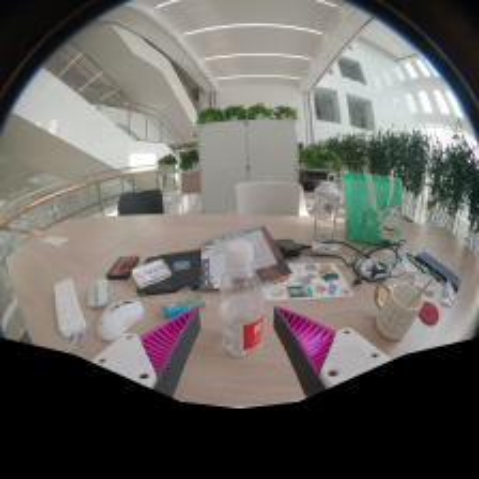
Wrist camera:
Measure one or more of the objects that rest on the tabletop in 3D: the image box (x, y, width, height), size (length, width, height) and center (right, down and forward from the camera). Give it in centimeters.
1. clear water bottle: [220, 237, 45, 120]; [5.2, 3.5, 17.1]; [0.4, 9.2, 21.9] cm

